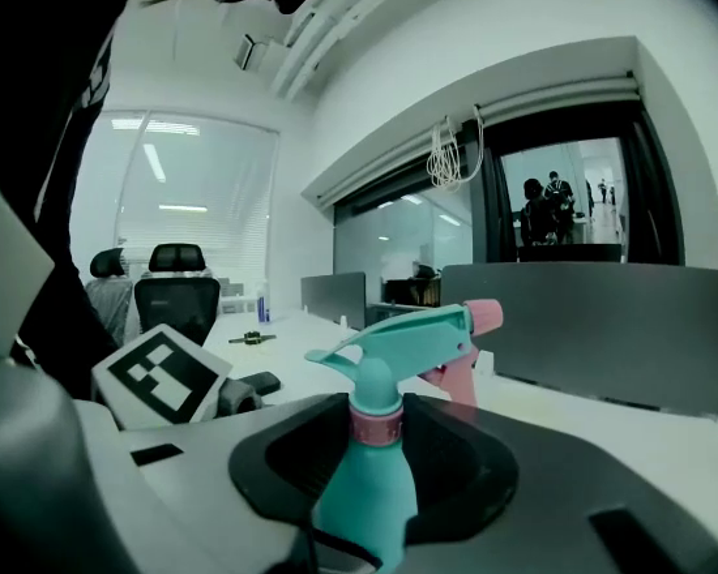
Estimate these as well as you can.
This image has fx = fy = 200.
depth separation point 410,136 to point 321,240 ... 0.922 meters.
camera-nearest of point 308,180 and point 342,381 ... Point 342,381.
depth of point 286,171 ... 1.575 meters.
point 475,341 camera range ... 0.393 meters.
